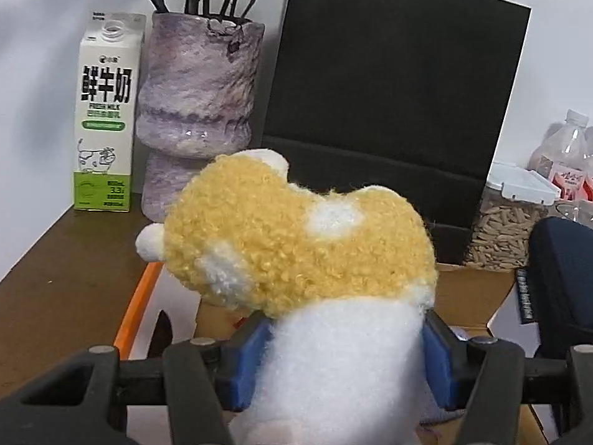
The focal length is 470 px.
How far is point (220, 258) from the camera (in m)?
0.147
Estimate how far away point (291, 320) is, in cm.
13.4
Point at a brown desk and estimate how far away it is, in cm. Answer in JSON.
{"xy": [32, 288], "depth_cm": 35.3}
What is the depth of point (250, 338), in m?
0.118
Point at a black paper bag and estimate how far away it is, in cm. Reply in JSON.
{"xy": [393, 82], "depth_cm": 47.8}
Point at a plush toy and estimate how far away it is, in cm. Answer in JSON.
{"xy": [300, 250], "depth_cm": 14.3}
